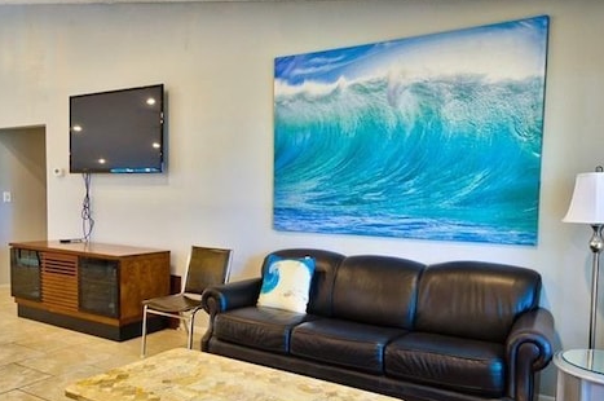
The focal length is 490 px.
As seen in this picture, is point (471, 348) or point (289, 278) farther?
point (289, 278)

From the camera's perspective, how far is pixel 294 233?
157 inches

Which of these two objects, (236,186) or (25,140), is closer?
(236,186)

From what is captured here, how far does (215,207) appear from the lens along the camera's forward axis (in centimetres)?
442

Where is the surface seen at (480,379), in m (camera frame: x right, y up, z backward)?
(0.89, -0.89, -2.37)

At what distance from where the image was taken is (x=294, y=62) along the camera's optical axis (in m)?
3.95

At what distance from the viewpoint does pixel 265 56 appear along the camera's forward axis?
412cm

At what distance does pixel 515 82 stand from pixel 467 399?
1.95 m

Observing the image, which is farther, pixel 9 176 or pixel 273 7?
pixel 9 176

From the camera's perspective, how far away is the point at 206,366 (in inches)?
91.5

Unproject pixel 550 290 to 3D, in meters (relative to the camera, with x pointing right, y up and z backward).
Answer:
(1.57, -0.57, -3.02)

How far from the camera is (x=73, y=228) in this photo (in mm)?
5451

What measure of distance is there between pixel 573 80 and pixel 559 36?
29 cm

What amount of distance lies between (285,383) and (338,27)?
271 cm

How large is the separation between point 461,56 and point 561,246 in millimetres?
1390

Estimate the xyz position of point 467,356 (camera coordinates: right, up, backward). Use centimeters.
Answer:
(85, -80, -245)

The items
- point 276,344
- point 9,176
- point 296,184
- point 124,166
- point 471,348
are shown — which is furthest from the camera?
point 9,176

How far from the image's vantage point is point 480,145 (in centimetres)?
319

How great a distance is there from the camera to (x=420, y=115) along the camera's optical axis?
3400 millimetres

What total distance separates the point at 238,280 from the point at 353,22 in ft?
7.58

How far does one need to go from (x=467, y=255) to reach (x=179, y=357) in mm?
1963

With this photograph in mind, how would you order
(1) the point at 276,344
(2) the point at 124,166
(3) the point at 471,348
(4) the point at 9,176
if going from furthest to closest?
(4) the point at 9,176 → (2) the point at 124,166 → (1) the point at 276,344 → (3) the point at 471,348

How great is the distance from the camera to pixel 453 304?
3.00m
